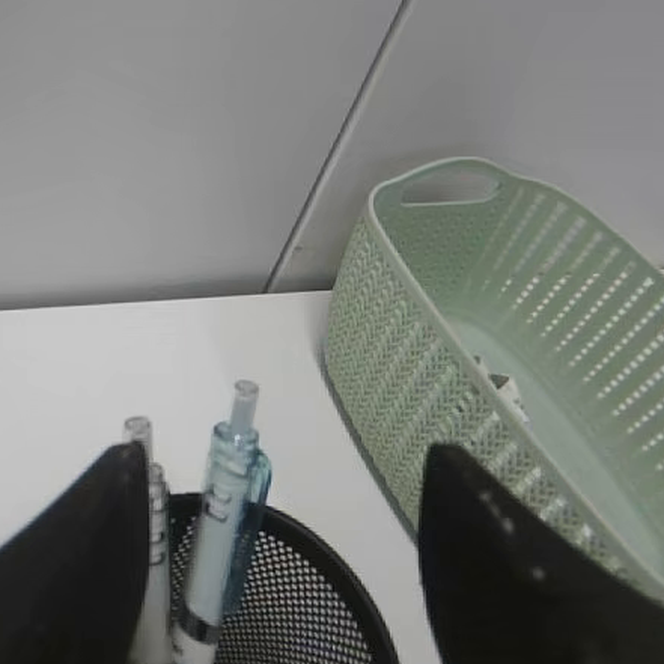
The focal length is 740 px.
If the gripper is at the image centre, which way, left or right, must it move in the image to get away from the basket @ <496, 325>?
[A] right [B] left
B

If I poke the blue pen @ <226, 512> on its right side, will it slide toward the centre of the photo?
[A] no [B] yes
A

